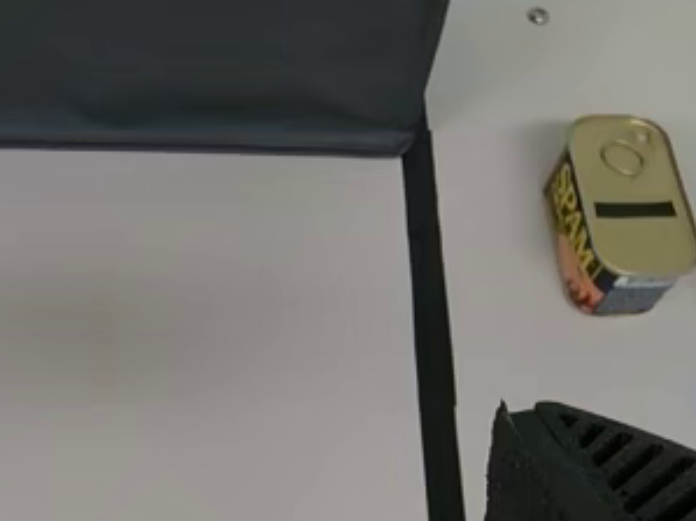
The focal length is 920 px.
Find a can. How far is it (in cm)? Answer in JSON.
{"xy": [615, 194], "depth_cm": 47.4}
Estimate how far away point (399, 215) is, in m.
0.524
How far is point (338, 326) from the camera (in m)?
0.493
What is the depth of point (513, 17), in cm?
59.2
